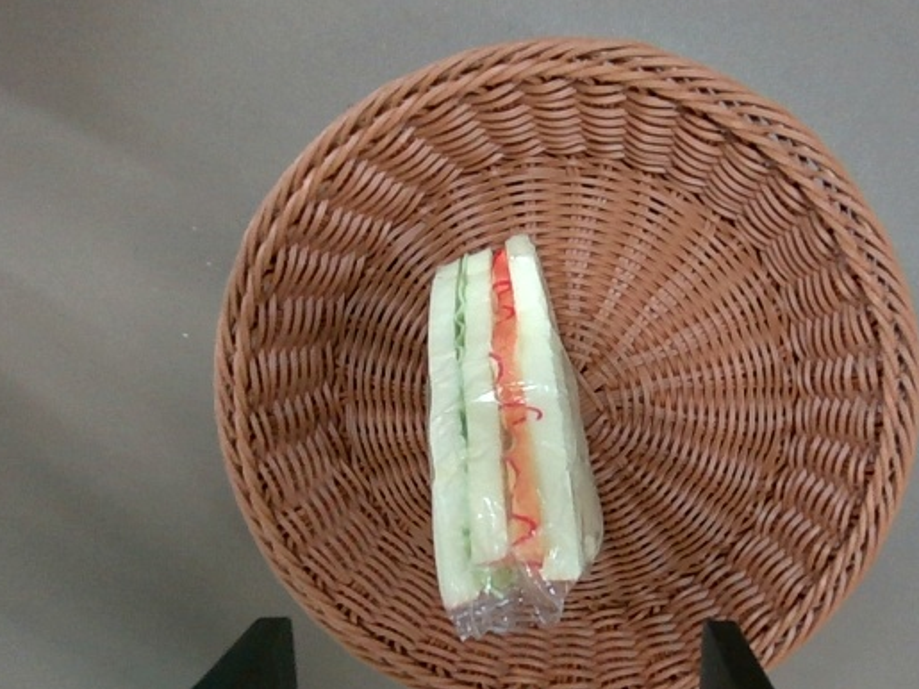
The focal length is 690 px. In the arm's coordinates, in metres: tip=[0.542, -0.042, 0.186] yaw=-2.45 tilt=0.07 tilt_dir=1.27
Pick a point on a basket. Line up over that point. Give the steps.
Basket: pixel (728, 240)
Spot straight below the gripper: (528, 529)
Gap right in the picture ≈ 0.081 m
Gap up in the picture ≈ 0.094 m
Picture right, in the arm's axes = (cos(yaw), sin(yaw)) = (cos(-2.45), sin(-2.45)) = (-0.770, -0.638)
Picture up, in the arm's axes = (-sin(yaw), cos(yaw)) = (0.638, -0.770)
Move = gap right · picture right + gap up · picture up = 0.081 · (-0.770, -0.638) + 0.094 · (0.638, -0.770) = (-0.002, -0.124) m
Goal = tip + move = (0.542, -0.042) + (-0.002, -0.124) = (0.540, -0.166) m
Length of the move = √((-0.002)² + (-0.124)²) = 0.124 m
Lined up before moving (within 0.02 m)? 0.124 ≥ 0.02, so no
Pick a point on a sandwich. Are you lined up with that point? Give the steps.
Sandwich: pixel (507, 436)
Spot straight below the gripper: (528, 529)
Gap right in the picture ≈ -0.009 m
Gap up in the picture ≈ 0.025 m
Picture right, in the arm's axes = (cos(yaw), sin(yaw)) = (cos(-2.45), sin(-2.45)) = (-0.770, -0.638)
Picture up, in the arm's axes = (-sin(yaw), cos(yaw)) = (0.638, -0.770)
Move = gap right · picture right + gap up · picture up = -0.009 · (-0.770, -0.638) + 0.025 · (0.638, -0.770) = (0.023, -0.014) m
Goal = tip + move = (0.542, -0.042) + (0.023, -0.014) = (0.565, -0.056) m
Length of the move = √(0.023² + (-0.014)²) = 0.027 m
Lined up (within 0.02 m)? 0.027 ≥ 0.02, so no
